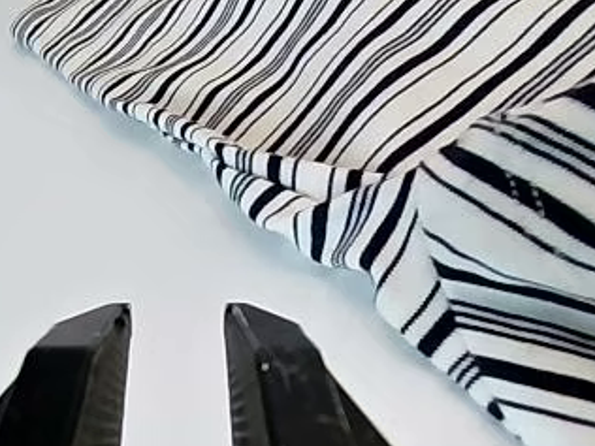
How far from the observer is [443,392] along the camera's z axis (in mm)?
126

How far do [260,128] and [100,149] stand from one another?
0.229ft

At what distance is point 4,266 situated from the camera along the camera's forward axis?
0.198 m

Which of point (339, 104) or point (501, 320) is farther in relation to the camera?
point (339, 104)

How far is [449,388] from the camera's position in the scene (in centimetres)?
12.7

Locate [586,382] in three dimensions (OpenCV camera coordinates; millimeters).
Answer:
(51, 29, 110)

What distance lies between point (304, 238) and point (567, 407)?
6.9 centimetres

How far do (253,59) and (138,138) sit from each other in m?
0.050

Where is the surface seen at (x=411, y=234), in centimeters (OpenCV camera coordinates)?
(2.4, 0.3, 13.0)

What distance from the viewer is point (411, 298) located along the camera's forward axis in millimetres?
130

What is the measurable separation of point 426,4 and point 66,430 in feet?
0.573

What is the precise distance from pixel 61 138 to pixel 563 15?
0.176 m

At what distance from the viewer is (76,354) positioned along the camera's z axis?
0.222 feet

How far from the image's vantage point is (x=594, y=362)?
0.363 ft

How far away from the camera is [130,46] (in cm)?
24.6

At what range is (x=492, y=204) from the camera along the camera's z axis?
4.66 inches

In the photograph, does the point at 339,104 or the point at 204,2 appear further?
the point at 204,2

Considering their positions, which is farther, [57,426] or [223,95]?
[223,95]

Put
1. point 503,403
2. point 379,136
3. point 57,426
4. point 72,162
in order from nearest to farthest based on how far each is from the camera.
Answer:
1. point 57,426
2. point 503,403
3. point 379,136
4. point 72,162

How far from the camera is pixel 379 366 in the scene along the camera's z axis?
0.134 metres

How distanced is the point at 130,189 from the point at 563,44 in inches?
5.20

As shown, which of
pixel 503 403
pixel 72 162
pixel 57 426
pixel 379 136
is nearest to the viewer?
pixel 57 426

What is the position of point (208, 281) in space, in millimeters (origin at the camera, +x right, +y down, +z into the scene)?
(-26, 17, 166)
